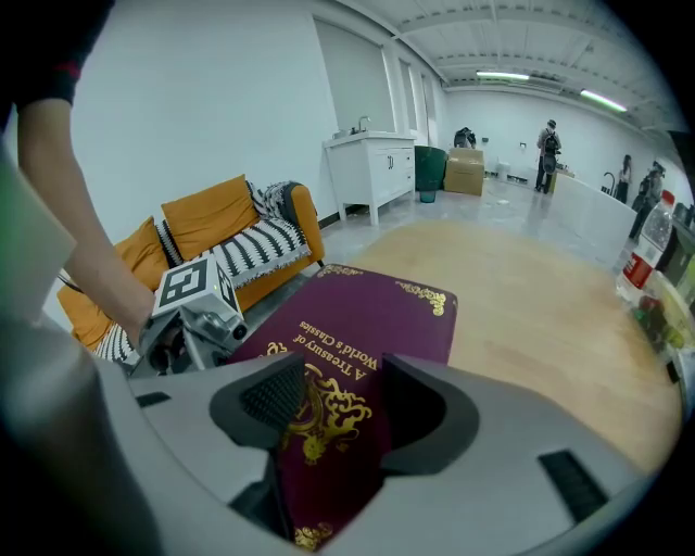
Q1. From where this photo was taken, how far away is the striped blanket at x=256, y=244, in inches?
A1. The striped blanket at x=256, y=244 sits about 26.4 inches away.

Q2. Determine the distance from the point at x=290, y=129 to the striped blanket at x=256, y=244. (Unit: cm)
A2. Looks like 111.5 centimeters.

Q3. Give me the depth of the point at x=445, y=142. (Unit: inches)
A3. I'd estimate 128.0 inches.

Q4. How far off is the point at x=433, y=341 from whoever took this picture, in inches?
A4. Around 4.1 inches.

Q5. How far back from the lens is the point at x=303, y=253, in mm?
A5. Approximately 759 millimeters.

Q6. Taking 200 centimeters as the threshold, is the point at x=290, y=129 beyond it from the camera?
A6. Nope

